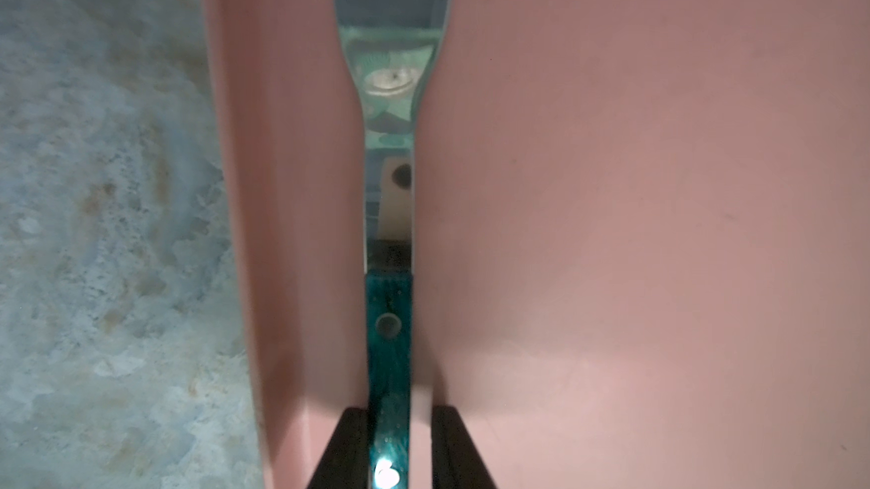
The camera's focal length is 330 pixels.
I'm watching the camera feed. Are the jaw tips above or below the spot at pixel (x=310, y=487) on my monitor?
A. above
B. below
A
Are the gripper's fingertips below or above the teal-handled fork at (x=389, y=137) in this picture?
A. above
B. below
B
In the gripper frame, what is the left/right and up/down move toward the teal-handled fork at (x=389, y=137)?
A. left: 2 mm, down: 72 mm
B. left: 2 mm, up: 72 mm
B
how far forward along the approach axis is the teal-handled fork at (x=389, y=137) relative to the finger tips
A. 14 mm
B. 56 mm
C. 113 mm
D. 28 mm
A
